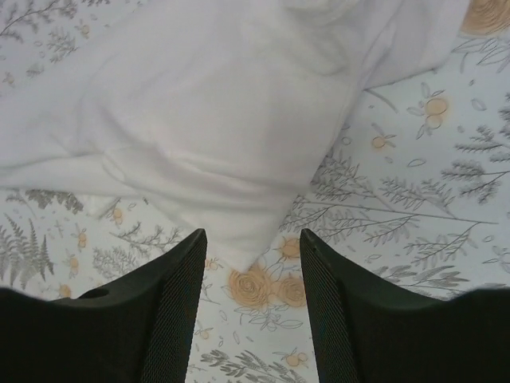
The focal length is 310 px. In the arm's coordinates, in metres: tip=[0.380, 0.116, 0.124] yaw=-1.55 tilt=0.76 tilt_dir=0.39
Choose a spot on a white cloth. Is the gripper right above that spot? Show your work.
White cloth: at (204, 64)
Going straight down, the gripper lands at: (299, 196)
Offset right in the image ≈ -0.080 m
Offset up in the image ≈ 0.106 m
Image right, in the arm's axes = (cos(yaw), sin(yaw)) = (cos(-1.55), sin(-1.55)) = (0.021, -1.000)
Image up, in the arm's axes = (-sin(yaw), cos(yaw)) = (1.000, 0.021)
Move = offset right · image right + offset up · image up = -0.080 · (0.021, -1.000) + 0.106 · (1.000, 0.021) = (0.104, 0.082) m
New position = tip + move = (0.380, 0.116) + (0.104, 0.082) = (0.484, 0.198) m
Distance to move = √(0.104² + 0.082²) = 0.132 m
Lined up (within 0.02 m)? 0.132 ≥ 0.02, so no
